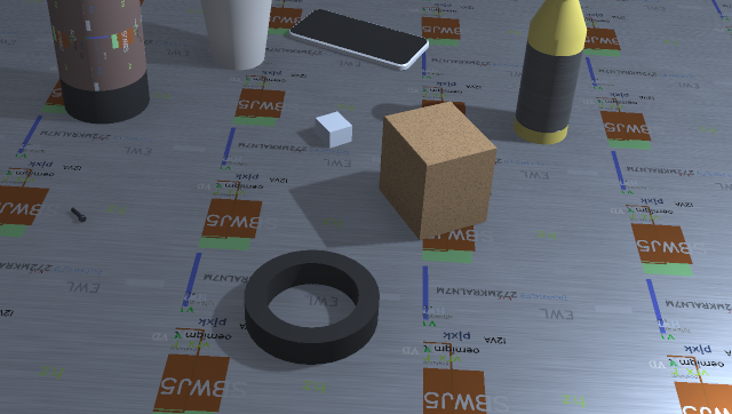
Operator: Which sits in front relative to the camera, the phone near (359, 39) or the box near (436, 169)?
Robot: box
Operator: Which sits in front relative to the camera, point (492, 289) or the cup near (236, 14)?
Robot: point (492, 289)
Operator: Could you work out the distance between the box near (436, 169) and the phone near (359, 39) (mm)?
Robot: 370
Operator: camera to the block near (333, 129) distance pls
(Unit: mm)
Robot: 1004
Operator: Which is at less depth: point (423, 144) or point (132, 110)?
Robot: point (423, 144)
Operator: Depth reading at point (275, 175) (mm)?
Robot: 972
